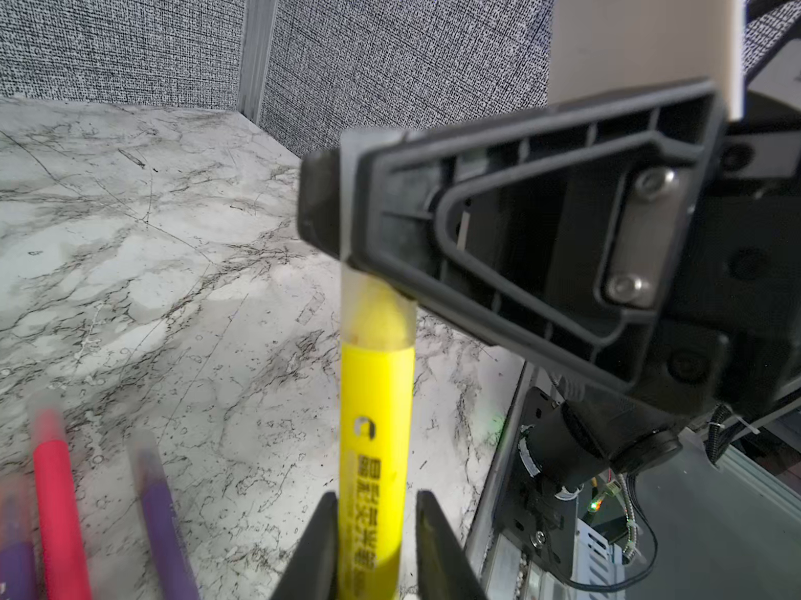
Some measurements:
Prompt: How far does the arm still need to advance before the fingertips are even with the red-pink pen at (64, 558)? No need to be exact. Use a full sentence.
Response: The approach-axis offset between the TCP and the red-pink pen at (64, 558) is 4 cm.

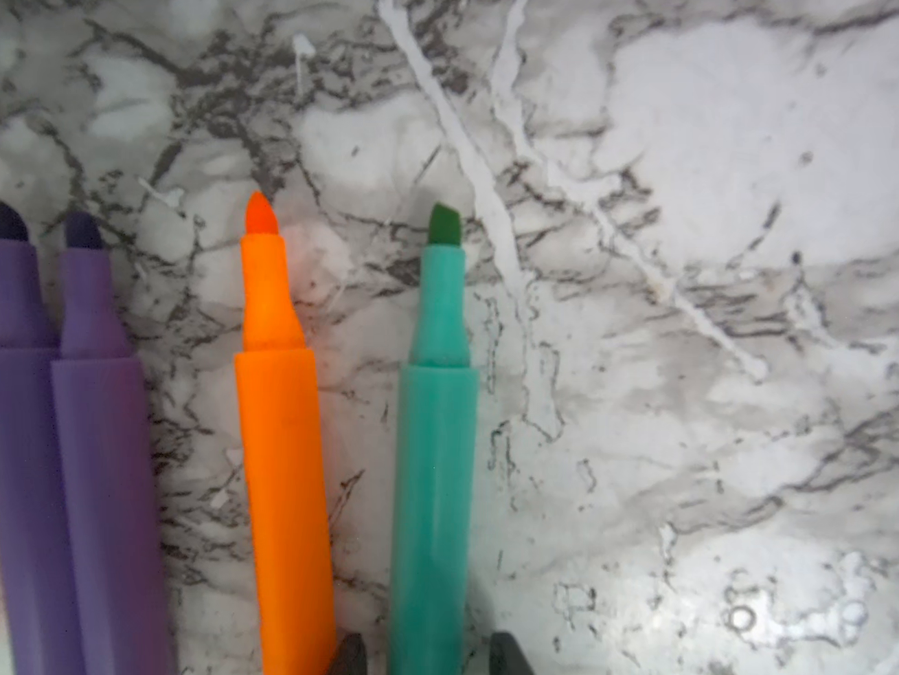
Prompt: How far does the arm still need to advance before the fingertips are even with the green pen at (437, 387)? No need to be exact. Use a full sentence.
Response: The approach-axis offset between the TCP and the green pen at (437, 387) is 1 cm.

